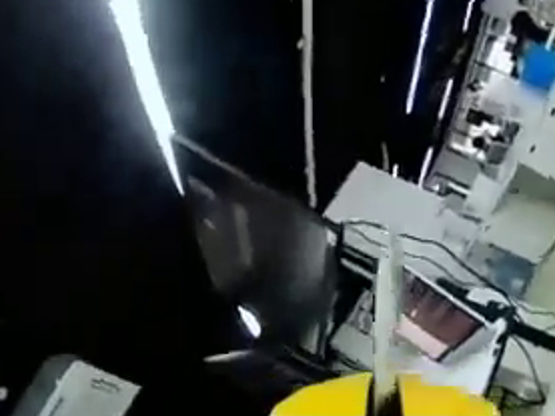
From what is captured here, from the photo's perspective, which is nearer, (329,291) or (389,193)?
(329,291)

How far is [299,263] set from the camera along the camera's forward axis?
2.412 feet

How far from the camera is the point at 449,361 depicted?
84.9 centimetres

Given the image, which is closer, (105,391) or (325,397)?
(325,397)

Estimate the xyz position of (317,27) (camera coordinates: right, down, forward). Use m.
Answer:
(0.276, -1.488, 3.237)

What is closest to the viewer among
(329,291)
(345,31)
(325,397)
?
(325,397)

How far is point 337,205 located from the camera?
4.920 meters

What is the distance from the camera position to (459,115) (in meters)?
5.114

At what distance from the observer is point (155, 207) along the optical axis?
2.677m

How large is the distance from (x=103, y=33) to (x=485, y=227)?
3.439 metres

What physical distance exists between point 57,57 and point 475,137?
190.31 inches

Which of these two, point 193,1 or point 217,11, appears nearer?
point 193,1

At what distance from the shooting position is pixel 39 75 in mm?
1651

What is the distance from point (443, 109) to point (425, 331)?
5047 millimetres

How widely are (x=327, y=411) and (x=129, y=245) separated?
273.9 centimetres

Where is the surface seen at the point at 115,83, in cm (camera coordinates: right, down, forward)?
(-87.5, -62.2, 201.8)

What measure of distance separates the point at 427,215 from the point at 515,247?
1.125 metres

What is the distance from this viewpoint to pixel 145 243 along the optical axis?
274.9cm

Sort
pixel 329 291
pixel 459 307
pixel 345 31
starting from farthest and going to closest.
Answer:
pixel 345 31 → pixel 329 291 → pixel 459 307

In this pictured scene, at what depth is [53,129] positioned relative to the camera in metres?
1.853

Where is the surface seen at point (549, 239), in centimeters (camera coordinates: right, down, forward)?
(244.4, 31.1, 323.5)

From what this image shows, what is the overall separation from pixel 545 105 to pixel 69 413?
12.192 feet

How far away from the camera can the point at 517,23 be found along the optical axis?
4.388m
